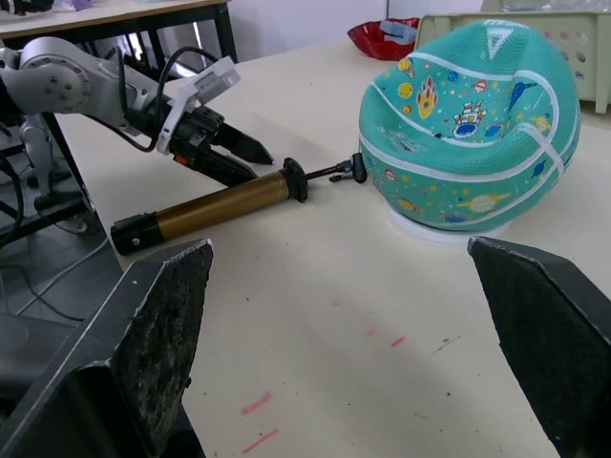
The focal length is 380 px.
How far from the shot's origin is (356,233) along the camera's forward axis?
1.097ft

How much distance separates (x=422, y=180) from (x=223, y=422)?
0.201 meters

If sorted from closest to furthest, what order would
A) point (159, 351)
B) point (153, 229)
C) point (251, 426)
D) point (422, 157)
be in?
point (159, 351) < point (251, 426) < point (422, 157) < point (153, 229)

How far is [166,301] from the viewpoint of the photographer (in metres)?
0.072

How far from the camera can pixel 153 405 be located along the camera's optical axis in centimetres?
6.5

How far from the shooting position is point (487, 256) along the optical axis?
9.3 centimetres

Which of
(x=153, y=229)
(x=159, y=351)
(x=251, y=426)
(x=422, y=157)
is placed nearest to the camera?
(x=159, y=351)

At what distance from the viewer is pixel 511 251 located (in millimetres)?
83

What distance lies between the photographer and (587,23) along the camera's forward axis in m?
0.408

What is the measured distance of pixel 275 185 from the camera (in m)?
0.373

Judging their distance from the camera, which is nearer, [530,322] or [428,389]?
[530,322]

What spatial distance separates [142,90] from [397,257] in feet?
0.931

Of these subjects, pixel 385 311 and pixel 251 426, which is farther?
pixel 385 311

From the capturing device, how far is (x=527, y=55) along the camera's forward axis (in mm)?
255

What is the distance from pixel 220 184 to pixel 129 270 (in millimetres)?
358

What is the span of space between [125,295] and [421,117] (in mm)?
310

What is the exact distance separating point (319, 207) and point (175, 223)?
0.137 meters

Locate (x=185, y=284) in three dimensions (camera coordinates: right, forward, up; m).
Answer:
(-0.026, 0.080, -0.013)

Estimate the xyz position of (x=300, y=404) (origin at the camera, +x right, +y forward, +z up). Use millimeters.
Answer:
(-3, 219, -105)

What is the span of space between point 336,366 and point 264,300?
0.077m

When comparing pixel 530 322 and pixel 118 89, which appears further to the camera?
pixel 118 89

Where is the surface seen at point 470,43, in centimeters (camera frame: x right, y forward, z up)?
(13.5, 30.4, 15.0)

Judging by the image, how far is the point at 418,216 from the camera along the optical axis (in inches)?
11.76
